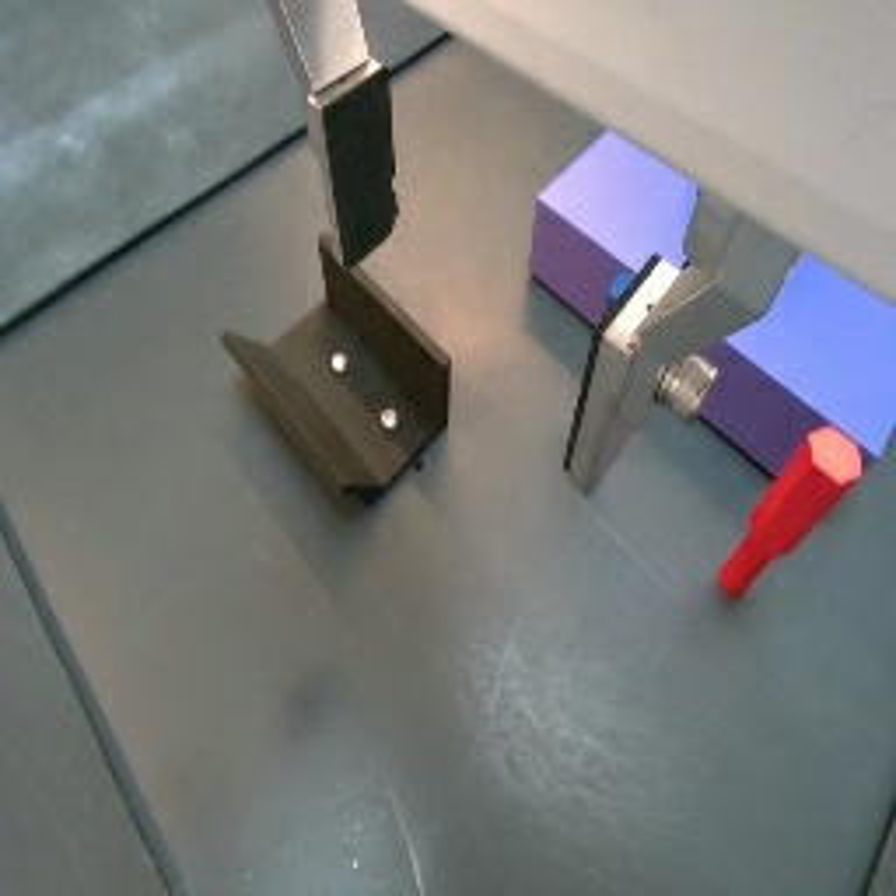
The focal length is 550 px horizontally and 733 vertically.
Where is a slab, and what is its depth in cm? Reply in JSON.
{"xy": [603, 229], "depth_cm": 35.7}
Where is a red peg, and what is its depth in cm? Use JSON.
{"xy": [792, 516], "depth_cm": 24.6}
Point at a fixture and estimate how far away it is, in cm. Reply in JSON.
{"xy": [344, 390], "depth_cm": 36.1}
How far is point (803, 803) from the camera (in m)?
0.262
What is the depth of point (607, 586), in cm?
30.9
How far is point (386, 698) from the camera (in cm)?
28.3
